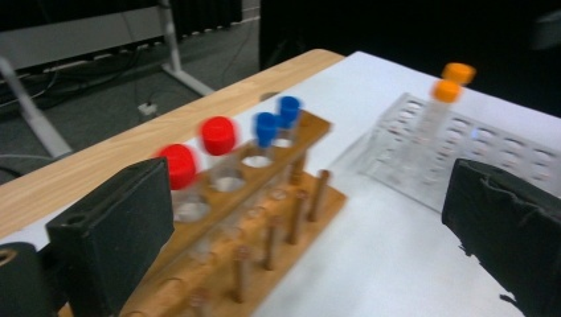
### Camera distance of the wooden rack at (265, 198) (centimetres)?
It's 26.6 centimetres away.

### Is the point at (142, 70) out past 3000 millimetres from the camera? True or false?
False.

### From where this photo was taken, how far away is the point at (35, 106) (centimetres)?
The point at (35, 106) sits about 127.2 centimetres away.

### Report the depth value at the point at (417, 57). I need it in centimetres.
Roughly 105.1 centimetres.

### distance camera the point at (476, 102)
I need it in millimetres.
The depth is 465 millimetres.

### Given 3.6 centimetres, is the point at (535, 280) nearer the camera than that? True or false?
False.

